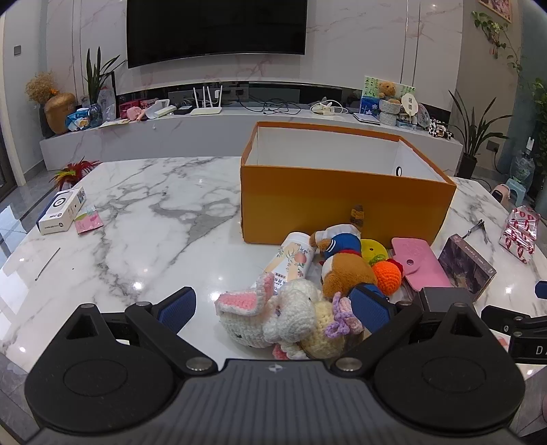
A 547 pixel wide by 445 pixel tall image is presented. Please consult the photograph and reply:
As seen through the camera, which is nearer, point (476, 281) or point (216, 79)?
point (476, 281)

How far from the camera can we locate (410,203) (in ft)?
1.014

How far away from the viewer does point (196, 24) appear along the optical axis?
46.08 inches

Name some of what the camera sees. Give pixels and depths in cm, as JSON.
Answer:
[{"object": "orange box", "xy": [342, 205], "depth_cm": 31.4}, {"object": "crochet bunny", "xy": [274, 315], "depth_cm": 19.7}]

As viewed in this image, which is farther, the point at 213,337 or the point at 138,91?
the point at 138,91

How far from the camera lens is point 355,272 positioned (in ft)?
0.783

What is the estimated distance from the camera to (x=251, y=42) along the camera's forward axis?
4.149 feet

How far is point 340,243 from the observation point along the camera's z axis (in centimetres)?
27.7

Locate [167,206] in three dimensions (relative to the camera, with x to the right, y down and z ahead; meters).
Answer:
(-0.192, -0.041, 0.431)

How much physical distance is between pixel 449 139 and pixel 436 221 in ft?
5.318

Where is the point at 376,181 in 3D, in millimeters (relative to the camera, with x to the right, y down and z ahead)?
(125, -58, 293)

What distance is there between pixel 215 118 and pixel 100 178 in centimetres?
106.5

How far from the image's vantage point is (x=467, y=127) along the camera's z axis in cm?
144.3

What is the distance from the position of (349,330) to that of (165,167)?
21.56 inches

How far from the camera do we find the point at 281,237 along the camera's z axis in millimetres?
350

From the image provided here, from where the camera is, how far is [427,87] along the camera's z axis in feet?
4.631

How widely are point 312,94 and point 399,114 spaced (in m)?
0.619

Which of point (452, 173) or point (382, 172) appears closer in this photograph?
point (382, 172)
